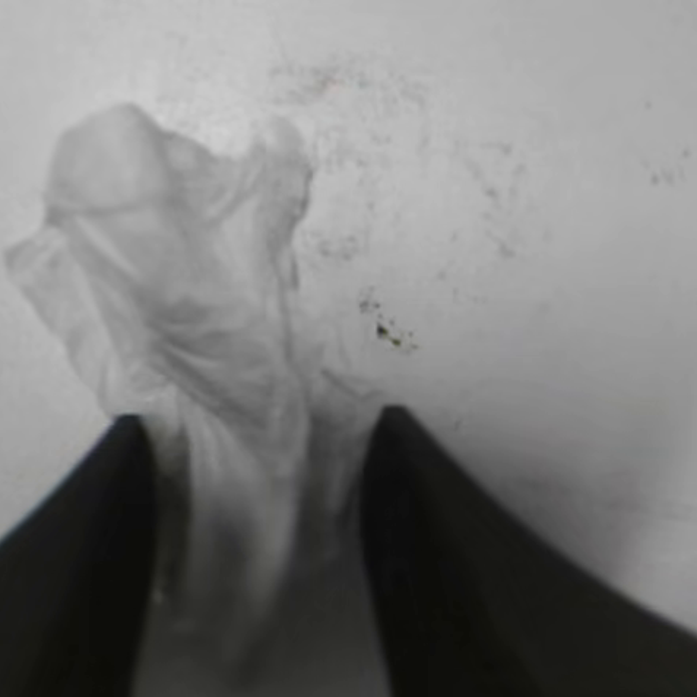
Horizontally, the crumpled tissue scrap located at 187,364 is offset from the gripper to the left.
